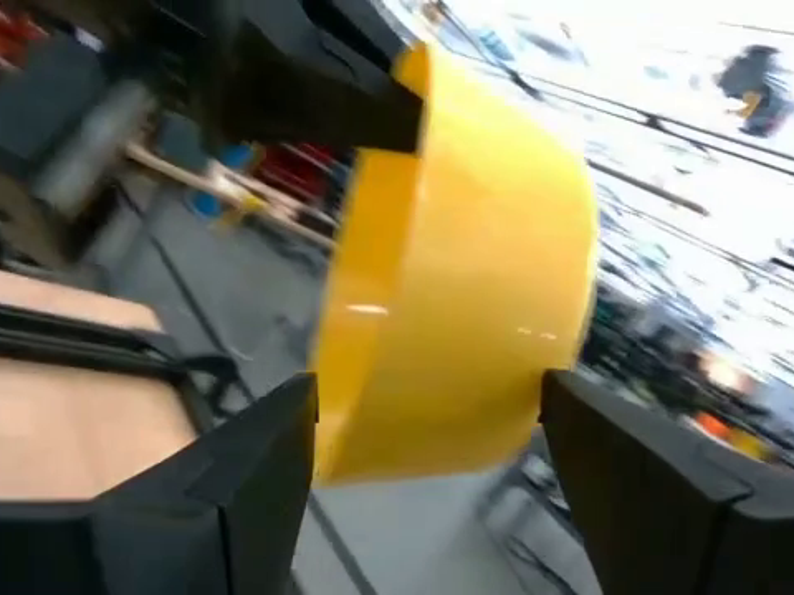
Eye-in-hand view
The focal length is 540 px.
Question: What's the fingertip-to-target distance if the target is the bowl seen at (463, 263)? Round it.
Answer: 3 cm

